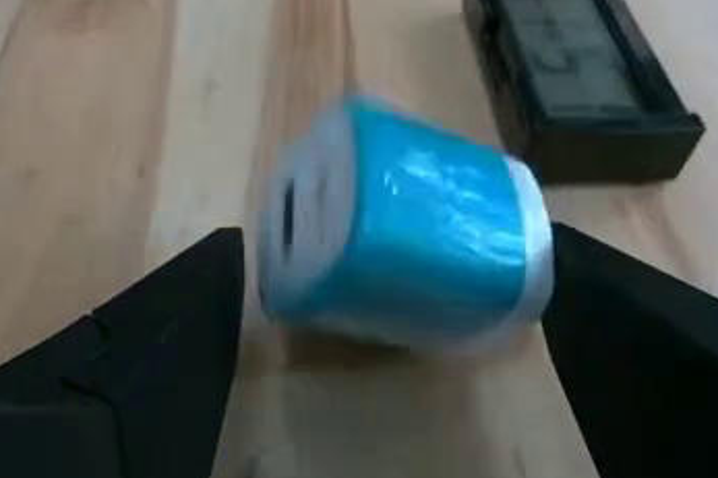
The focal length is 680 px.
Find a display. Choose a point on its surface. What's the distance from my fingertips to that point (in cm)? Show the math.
Where the fingertips would meet: pixel (408, 263), depth ≈ 10.9 cm
Display: pixel (574, 61), depth ≈ 14.4 cm
Ahead = object depth - fingertip depth = 14.4 - 10.9 = 3.5 cm
Right of the fingertips ≈ 3.9 cm
Down from the fingertips ≈ -3.7 cm
Straight-line distance = √(ahead² + right² + down²) = √(3.5² + 3.9² + (-3.7)²) = 6.4 cm
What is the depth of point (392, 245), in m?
0.084
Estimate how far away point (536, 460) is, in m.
0.101
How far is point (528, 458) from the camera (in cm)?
10.1
